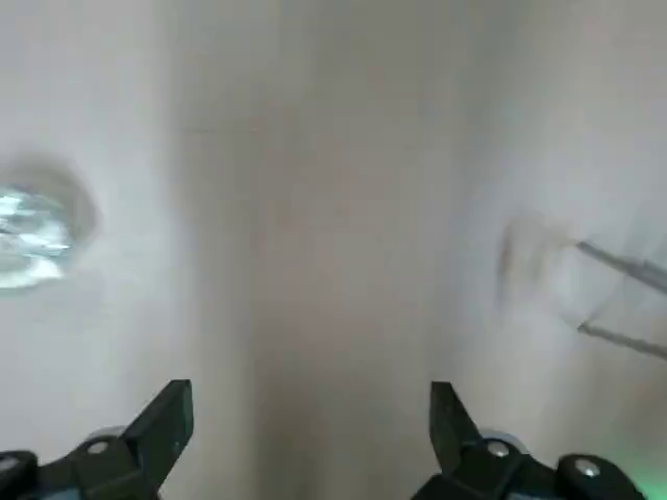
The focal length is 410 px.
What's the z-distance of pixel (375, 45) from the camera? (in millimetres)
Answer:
343 millimetres
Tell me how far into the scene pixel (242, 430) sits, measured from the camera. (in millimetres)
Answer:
433 millimetres
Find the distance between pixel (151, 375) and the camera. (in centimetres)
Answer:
38.7 centimetres
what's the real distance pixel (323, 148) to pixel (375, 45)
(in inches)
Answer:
3.8 inches
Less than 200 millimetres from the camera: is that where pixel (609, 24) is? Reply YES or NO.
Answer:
NO
